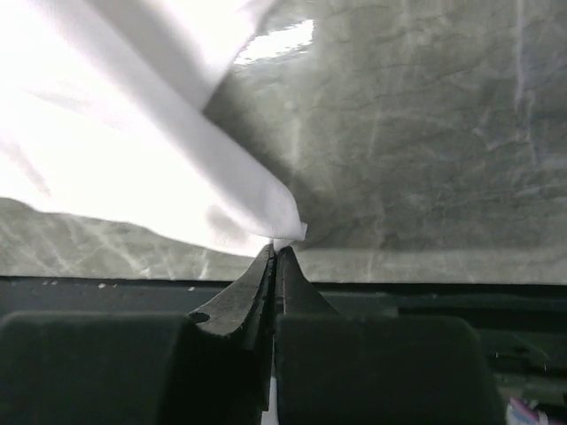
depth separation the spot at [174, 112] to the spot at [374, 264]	35 millimetres
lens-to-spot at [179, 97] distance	112 millimetres
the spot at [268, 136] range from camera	116 millimetres
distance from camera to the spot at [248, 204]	131 millimetres
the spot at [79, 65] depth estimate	106 millimetres
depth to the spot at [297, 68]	97 millimetres
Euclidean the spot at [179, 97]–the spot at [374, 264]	100 millimetres
